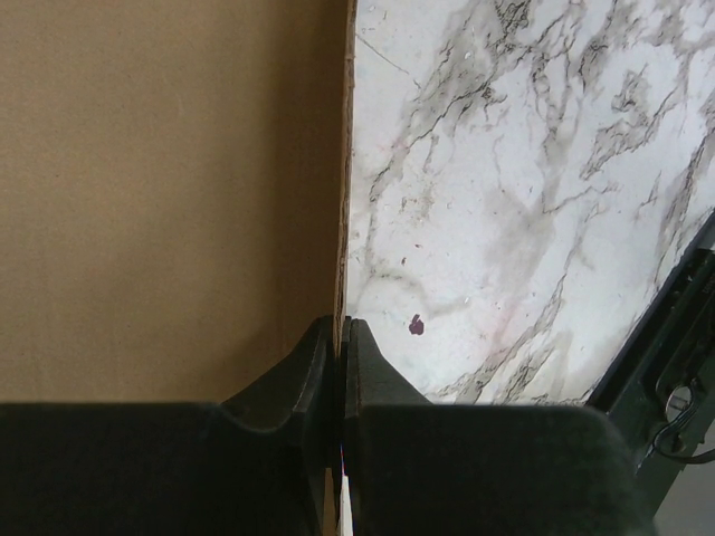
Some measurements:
Which is more close to camera, the surface at (349, 366) or the surface at (550, 35)? Tell me briefly.
I'd say the surface at (349, 366).
From where the camera is, is the surface at (468, 198) the more distant one compared to the surface at (401, 54)? True or false?
True
